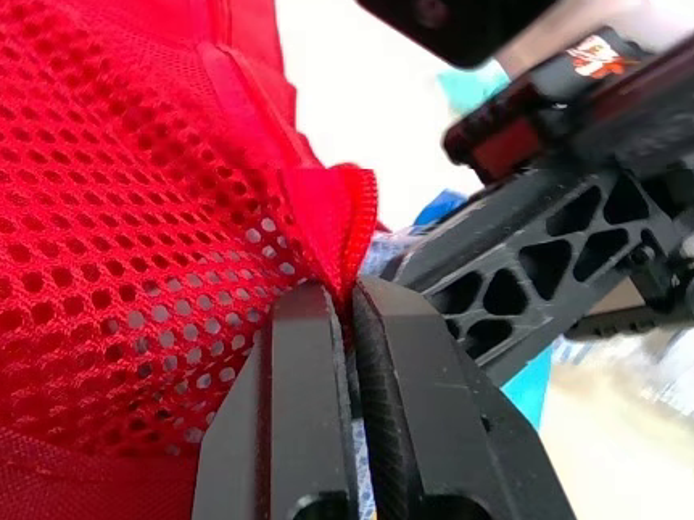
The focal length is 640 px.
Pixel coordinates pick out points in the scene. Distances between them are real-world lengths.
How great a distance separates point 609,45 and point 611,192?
30 mm

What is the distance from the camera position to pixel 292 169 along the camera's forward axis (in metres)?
0.121

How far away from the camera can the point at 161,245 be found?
0.109 metres

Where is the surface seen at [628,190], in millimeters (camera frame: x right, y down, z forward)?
(52, -13, 123)

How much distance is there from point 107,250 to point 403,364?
0.056 meters

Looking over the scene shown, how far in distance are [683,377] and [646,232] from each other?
0.135 m

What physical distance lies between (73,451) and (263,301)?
0.124ft

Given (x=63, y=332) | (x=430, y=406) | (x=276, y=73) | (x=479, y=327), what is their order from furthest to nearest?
(x=276, y=73) > (x=479, y=327) > (x=63, y=332) > (x=430, y=406)

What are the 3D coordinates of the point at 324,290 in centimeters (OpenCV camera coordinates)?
(-0.3, 0.4, 9.4)

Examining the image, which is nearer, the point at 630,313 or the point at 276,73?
the point at 630,313

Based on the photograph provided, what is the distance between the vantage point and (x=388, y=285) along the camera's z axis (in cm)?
9.5

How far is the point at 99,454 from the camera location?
90 mm

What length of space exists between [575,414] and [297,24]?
0.284m

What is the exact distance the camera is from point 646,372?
0.765 ft

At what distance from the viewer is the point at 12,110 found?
0.112 metres

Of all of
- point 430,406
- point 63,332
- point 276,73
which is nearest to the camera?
point 430,406

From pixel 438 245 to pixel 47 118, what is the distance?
79mm

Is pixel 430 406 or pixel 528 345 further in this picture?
pixel 528 345

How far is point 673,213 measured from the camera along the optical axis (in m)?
0.126

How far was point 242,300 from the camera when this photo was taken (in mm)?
107

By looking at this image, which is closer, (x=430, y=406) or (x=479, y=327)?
(x=430, y=406)

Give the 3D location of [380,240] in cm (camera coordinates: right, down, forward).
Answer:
(0.6, -0.4, 12.0)

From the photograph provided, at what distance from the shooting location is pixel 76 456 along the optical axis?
0.088 meters
